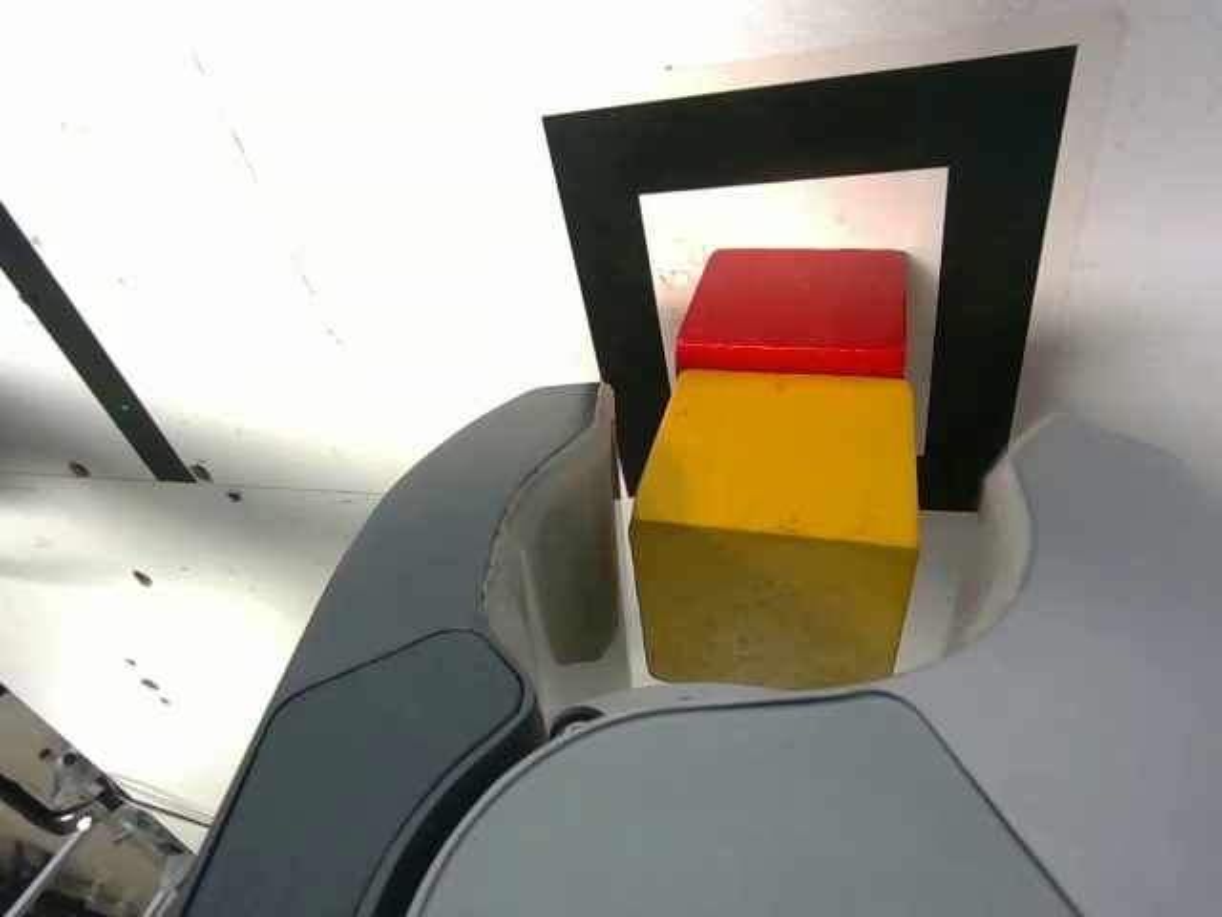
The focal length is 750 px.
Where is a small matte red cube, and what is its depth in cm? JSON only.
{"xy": [774, 310], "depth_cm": 14.1}
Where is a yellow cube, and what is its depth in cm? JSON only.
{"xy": [774, 514], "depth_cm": 10.9}
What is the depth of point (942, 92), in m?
0.133
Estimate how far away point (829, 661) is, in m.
0.119
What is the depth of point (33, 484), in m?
0.313
